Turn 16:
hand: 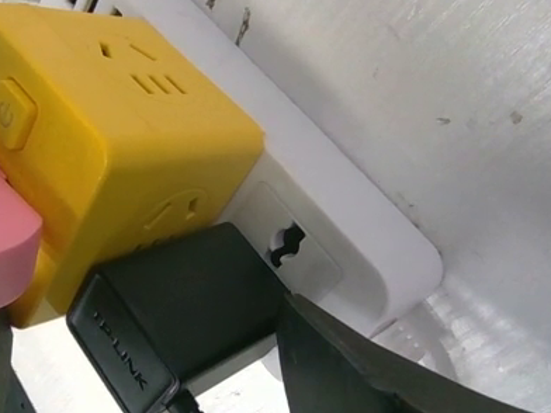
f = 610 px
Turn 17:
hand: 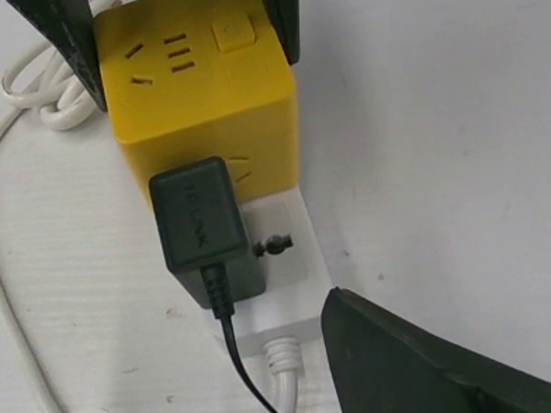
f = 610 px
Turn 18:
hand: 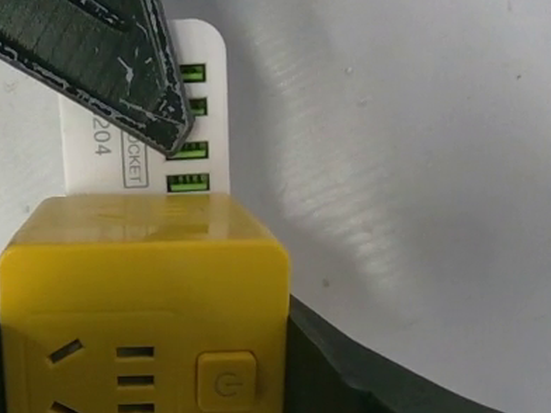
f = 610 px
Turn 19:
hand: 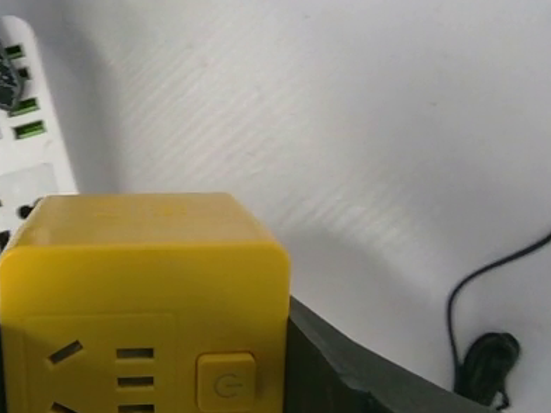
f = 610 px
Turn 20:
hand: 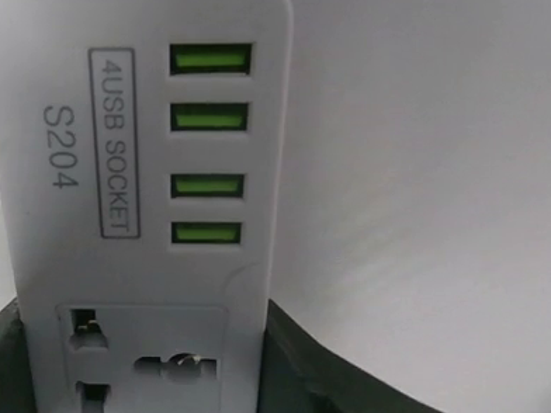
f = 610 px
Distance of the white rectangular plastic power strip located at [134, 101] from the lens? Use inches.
around 3.7 in
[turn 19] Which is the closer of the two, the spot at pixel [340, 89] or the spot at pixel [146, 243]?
the spot at pixel [146, 243]
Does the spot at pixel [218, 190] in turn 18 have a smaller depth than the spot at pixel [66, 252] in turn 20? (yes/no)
no
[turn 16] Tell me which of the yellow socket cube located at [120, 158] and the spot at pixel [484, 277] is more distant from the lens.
the spot at pixel [484, 277]
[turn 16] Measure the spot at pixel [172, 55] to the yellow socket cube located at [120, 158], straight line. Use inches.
around 2.0 in
